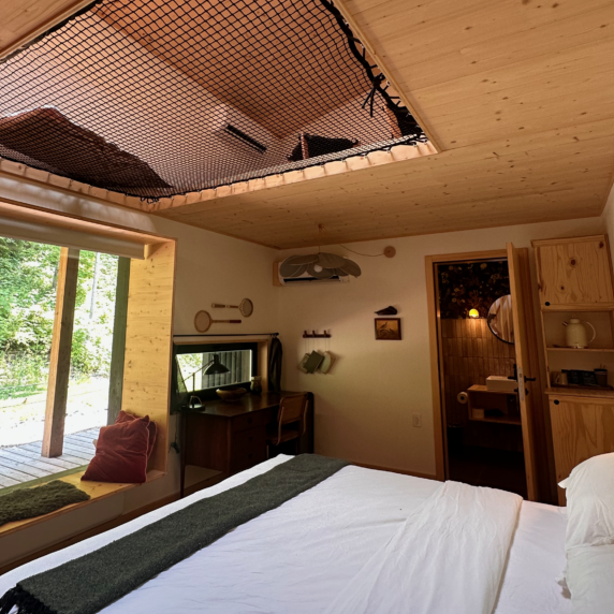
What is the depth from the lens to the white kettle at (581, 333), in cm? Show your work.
Edges: (565, 333), (596, 333)
Physical span across the line of sight ≈ 24.5 cm
Span in pixels = 596 − 565 = 31 px
Focal length ≈ 450 px
Distance from the camera = focal length × physical span ÷ span in pixels = 450 × 24.5 ÷ 31 = 355.6 cm
